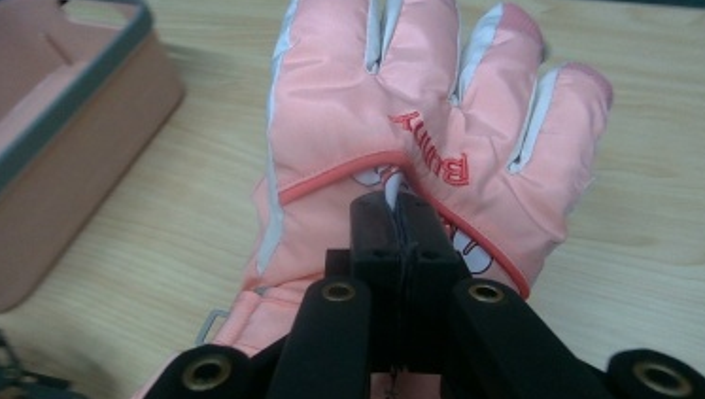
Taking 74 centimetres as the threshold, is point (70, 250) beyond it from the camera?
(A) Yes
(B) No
(B)
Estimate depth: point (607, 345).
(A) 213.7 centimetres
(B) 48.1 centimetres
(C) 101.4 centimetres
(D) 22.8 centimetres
(D)
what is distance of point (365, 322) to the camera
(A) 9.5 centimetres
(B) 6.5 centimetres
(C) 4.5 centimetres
(B)
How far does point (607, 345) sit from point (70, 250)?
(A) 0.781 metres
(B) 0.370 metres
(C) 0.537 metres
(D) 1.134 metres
(B)
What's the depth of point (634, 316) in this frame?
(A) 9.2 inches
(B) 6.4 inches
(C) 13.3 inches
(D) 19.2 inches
(A)
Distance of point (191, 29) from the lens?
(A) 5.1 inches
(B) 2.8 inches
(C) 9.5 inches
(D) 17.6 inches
(D)
